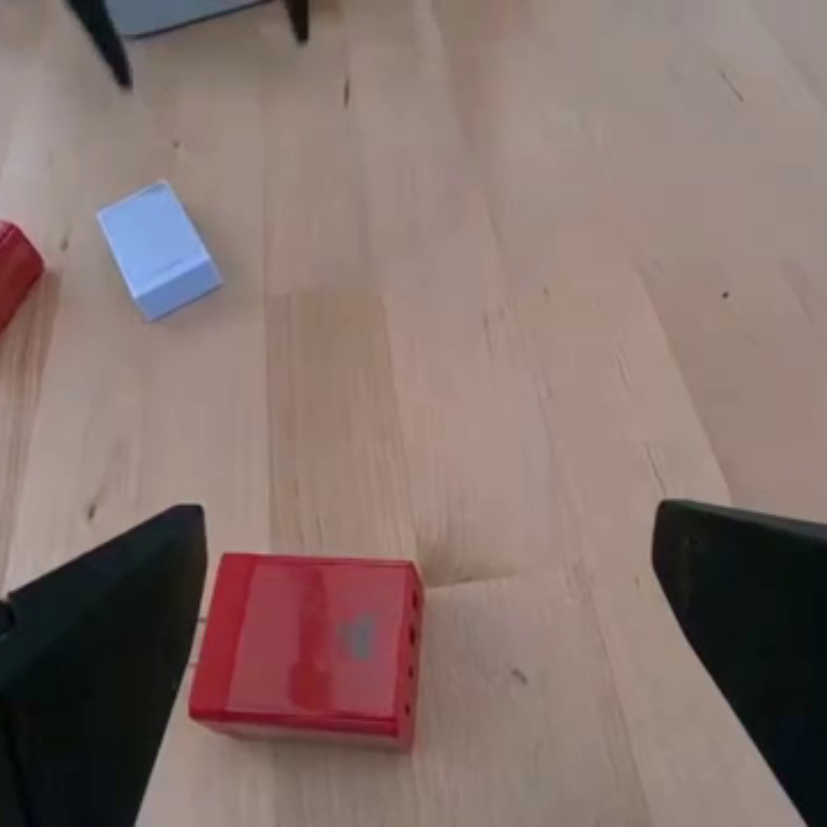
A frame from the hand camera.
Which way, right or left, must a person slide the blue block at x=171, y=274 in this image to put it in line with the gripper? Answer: right
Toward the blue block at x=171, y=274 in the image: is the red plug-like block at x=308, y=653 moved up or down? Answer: up
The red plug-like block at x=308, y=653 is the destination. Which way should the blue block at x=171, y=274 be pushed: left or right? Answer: right
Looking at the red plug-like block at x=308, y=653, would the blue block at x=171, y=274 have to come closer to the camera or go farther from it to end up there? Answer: closer
